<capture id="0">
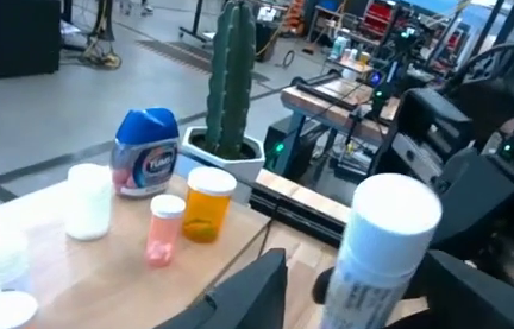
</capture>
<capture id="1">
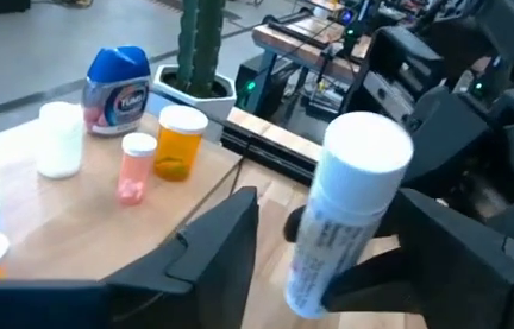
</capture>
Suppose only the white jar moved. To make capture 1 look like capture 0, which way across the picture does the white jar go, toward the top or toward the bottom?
toward the bottom
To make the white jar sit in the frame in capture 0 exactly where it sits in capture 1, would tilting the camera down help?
yes
